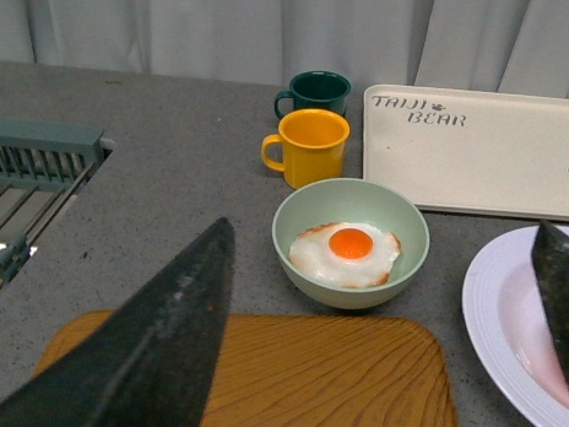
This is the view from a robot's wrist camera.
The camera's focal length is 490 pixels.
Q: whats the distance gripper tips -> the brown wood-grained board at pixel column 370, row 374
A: Approx. 29.4 centimeters.
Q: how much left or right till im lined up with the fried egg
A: Left 0.3 centimeters.
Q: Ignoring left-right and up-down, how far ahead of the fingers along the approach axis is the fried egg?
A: Approx. 24.9 centimeters.
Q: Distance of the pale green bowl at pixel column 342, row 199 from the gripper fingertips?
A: Approx. 37.7 centimeters.
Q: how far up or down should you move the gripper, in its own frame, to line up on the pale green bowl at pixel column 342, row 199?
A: Down 21.7 centimeters.
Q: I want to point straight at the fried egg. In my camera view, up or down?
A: Down.
